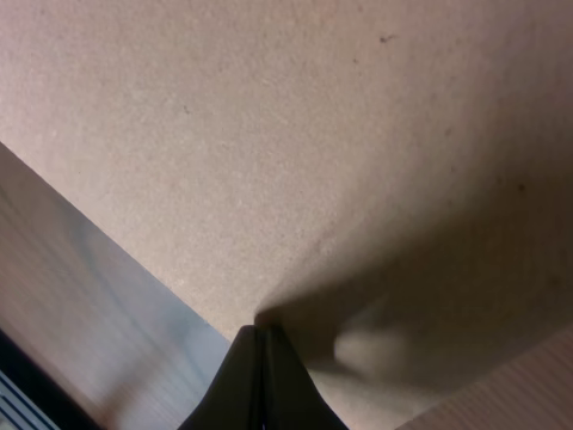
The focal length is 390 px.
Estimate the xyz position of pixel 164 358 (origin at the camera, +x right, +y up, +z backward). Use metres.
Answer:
(-0.085, -0.100, -0.262)

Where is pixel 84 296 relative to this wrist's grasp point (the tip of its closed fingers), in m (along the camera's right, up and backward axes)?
(-0.138, -0.024, -0.172)

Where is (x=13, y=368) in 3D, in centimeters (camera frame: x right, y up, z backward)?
(-23.4, -13.2, -31.3)

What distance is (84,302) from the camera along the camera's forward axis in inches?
10.59

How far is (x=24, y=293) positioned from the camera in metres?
0.289

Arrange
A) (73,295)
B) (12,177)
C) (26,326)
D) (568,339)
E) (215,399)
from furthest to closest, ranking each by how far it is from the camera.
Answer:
(26,326) > (73,295) > (12,177) > (568,339) > (215,399)

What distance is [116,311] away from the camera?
26.0 centimetres

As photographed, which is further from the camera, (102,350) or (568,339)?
(102,350)

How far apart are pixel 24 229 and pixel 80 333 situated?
0.289ft

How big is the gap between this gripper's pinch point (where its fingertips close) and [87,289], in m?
0.215

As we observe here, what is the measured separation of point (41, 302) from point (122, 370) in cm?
8.3

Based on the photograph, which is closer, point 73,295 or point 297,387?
point 297,387

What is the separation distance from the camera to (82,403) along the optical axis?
31.5 centimetres

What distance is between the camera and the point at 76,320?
279 millimetres

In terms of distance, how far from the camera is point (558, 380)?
0.599 feet

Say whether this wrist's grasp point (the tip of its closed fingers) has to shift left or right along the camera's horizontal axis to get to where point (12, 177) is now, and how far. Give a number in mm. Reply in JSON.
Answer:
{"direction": "left", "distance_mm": 179}

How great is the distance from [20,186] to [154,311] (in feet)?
0.410

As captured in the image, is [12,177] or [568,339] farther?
[12,177]

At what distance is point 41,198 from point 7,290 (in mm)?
107

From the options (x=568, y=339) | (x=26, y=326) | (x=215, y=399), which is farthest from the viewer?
(x=26, y=326)

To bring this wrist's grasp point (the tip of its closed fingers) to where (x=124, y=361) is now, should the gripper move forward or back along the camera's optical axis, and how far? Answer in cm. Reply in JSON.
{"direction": "forward", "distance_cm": 18.3}

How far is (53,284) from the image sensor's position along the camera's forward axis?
273mm

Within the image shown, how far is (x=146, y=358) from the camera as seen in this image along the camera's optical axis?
26.9cm

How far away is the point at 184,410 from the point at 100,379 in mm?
77

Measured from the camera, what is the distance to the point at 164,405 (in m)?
0.280

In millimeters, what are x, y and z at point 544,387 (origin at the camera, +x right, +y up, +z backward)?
(118, -79, -186)

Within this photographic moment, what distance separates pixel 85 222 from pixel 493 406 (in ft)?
0.825
